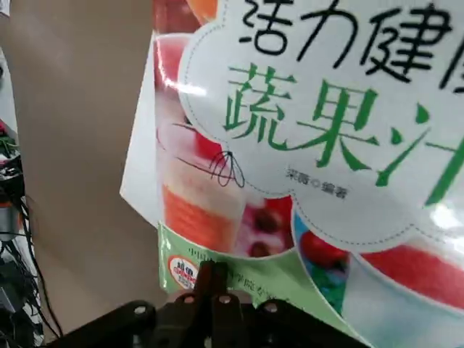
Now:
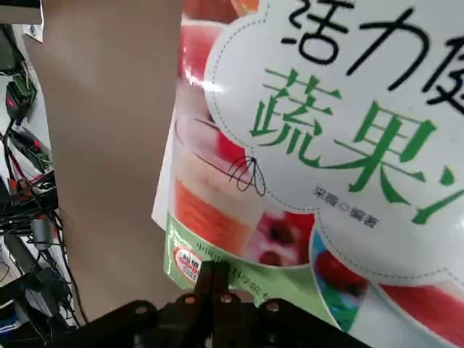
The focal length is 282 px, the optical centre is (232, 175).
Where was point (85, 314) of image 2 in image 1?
[52, 310]
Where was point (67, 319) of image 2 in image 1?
[32, 315]
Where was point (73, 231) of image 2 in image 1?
[41, 221]
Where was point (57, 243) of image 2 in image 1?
[23, 233]
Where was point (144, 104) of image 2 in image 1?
[116, 85]
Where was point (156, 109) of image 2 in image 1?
[128, 90]
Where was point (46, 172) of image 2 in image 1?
[11, 157]
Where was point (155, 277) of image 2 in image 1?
[125, 265]
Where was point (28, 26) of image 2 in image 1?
out of view
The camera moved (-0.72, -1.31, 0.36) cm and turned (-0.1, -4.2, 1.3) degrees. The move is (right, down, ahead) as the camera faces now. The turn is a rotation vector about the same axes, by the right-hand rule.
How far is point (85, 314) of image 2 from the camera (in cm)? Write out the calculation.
In image 1: (52, 310)
Lens distortion: small
Corrected for the turn = (52, 310) rotated by (0.1, 4.2, -1.3) degrees = (83, 307)
Disparity in y = 307 - 314 = -7 px, too small to triangulate
Depth by eye ≈ 57.0 cm
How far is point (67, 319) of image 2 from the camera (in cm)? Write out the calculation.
In image 1: (32, 315)
Lens distortion: small
Corrected for the turn = (32, 315) rotated by (0.1, 4.2, -1.3) degrees = (65, 312)
Disparity in y = 312 - 319 = -7 px, too small to triangulate
Depth by eye ≈ 66.8 cm
